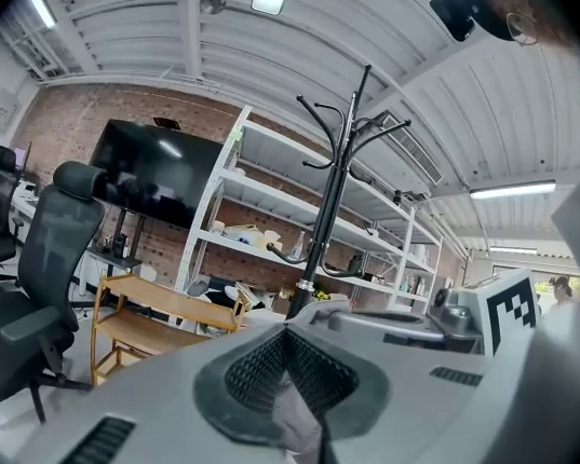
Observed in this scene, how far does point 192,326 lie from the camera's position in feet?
3.399

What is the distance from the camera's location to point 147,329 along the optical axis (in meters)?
0.568

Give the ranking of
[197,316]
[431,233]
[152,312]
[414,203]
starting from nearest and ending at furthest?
[197,316]
[152,312]
[414,203]
[431,233]

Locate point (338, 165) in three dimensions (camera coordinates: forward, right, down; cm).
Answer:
(46.5, 14.5, -19.9)

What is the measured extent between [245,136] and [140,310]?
1.790 m

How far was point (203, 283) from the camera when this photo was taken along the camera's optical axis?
105.4 centimetres

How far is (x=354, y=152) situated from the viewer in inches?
18.42

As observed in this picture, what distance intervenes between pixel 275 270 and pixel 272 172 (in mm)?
1056

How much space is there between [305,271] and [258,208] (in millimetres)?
1299

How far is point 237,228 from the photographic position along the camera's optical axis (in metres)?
1.248

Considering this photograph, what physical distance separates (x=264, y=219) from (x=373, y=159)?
1.561 metres

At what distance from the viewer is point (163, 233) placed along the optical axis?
4.411ft

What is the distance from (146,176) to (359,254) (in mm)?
2437

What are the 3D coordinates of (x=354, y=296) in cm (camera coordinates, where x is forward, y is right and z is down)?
(202.8, 88.5, 85.9)

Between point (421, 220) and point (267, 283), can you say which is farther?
point (421, 220)

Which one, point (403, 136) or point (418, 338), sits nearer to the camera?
point (418, 338)

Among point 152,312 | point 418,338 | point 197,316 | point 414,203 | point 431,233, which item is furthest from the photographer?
point 431,233

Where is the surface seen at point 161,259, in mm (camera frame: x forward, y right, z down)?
(1326, -1261, 253)

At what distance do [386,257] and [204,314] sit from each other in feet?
7.969

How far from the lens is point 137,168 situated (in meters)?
0.935

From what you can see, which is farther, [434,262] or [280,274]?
[434,262]

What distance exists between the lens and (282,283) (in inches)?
69.09

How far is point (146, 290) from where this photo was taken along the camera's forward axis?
0.590 m
